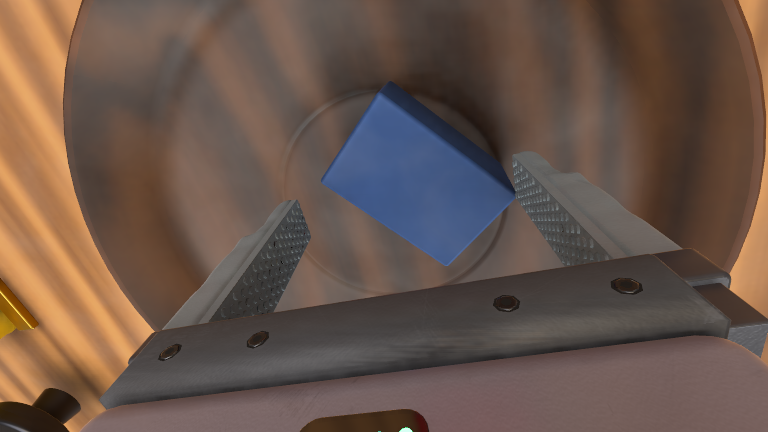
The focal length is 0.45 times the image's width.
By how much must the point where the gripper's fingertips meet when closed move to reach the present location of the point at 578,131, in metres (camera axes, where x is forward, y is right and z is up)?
(0.017, 0.100, 0.039)

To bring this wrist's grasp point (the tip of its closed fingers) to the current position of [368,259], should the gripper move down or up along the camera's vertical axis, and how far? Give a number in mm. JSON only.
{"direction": "down", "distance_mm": 42}

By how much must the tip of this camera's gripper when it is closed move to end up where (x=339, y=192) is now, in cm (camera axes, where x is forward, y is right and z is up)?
(0.8, -3.5, 0.4)

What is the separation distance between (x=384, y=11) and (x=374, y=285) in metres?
0.19

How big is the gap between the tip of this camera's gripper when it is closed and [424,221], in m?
0.02

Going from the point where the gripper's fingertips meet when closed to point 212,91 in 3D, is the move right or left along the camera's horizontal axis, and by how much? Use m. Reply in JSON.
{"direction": "left", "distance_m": 0.115}

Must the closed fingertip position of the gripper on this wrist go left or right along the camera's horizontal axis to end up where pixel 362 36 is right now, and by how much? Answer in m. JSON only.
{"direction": "left", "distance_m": 0.023}

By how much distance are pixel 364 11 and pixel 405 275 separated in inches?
7.07

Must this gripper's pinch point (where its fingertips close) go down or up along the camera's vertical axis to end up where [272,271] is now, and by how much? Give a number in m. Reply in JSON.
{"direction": "down", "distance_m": 0.032}

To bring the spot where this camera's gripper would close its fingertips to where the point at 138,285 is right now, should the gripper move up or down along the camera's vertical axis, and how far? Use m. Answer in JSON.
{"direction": "down", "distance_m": 0.056}

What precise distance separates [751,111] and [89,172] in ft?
1.08

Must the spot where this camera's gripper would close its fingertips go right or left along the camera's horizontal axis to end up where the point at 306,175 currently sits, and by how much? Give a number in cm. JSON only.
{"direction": "left", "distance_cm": 6.5}

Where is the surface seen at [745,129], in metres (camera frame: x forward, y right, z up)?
(0.152, 0.155, 0.037)

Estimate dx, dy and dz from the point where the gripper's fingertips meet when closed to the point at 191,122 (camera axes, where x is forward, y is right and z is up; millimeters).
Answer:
(39, -132, 50)

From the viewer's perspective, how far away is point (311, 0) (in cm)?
18.7

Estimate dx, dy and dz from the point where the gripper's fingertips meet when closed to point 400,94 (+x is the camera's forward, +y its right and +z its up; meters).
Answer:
(0.010, -0.002, 0.058)

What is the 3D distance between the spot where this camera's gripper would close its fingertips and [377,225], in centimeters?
7.7

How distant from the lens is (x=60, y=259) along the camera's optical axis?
32.3 centimetres

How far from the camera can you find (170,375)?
0.231 ft

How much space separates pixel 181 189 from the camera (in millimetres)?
245
